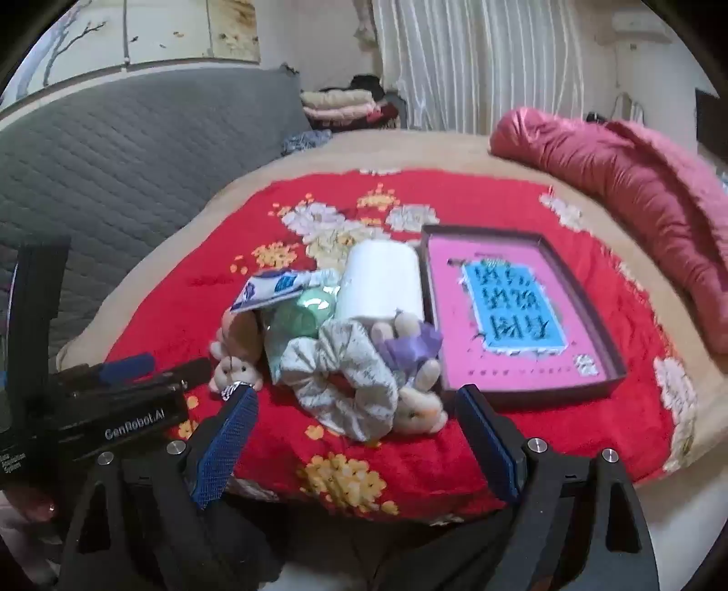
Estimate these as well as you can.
(1) How far is the spot at pixel column 261, row 228 located from the spot at pixel column 405, row 438?
a. 102.8 cm
b. 50.7 cm
Solution: b
(2) Estimate depth: the spot at pixel column 261, row 228.
a. 14.2 cm
b. 28.2 cm
c. 7.2 cm
d. 55.9 cm
Solution: d
(3) Please give distance of the spot at pixel column 132, row 222 from the spot at pixel column 470, row 358.
a. 81.8 cm
b. 40.8 cm
Solution: a
